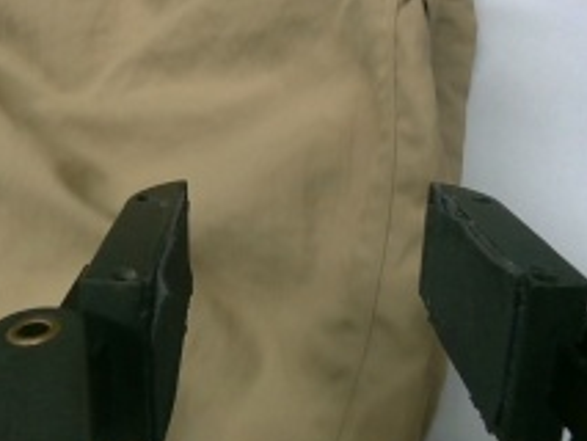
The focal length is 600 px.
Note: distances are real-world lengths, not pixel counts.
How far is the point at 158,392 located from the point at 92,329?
12 millimetres

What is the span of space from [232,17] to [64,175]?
7.8 centimetres

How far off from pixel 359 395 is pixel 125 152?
0.362ft

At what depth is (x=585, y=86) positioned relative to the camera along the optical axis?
182 millimetres

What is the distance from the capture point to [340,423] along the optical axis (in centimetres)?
12.4

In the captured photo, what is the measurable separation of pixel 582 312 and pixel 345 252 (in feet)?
0.28

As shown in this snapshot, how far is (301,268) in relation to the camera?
0.525 ft

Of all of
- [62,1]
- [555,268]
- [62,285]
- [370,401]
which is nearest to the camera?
[555,268]

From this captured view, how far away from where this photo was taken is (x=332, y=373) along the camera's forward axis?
133mm

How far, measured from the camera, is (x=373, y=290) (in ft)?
0.47

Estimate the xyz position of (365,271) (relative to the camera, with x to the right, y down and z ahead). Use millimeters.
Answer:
(17, 12, 147)

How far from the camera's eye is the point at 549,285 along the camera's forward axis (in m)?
0.07

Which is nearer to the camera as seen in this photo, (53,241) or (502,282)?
(502,282)

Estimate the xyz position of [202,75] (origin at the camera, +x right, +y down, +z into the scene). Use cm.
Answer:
(-3.1, -4.9, 20.0)

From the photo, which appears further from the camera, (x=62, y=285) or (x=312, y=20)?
(x=312, y=20)

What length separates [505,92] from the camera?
0.19 metres

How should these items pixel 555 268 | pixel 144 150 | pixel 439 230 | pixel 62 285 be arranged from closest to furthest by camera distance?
pixel 555 268 < pixel 439 230 < pixel 62 285 < pixel 144 150

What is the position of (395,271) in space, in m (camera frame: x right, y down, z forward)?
(0.024, 0.012, 0.144)

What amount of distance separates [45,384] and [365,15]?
0.16 metres

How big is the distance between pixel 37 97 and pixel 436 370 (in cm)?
16.4

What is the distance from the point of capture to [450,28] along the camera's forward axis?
196 mm

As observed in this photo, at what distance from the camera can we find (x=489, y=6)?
0.678ft

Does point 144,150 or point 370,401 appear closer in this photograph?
point 370,401
